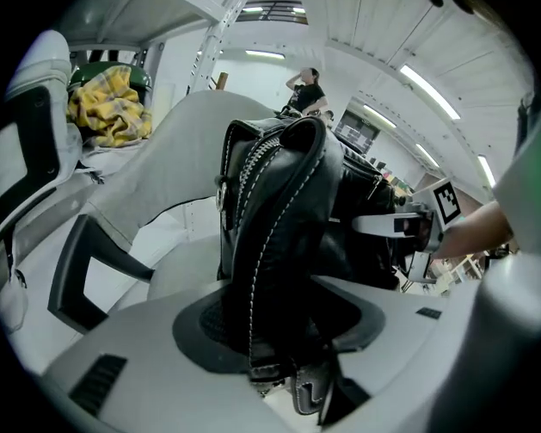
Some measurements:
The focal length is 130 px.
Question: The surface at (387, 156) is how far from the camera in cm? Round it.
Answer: 366

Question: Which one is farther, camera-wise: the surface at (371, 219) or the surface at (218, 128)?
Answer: surface at (218, 128)

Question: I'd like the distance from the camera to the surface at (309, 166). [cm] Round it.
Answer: 7

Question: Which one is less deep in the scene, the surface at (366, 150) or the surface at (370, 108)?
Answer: surface at (370, 108)

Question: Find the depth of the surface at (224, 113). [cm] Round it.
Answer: 24

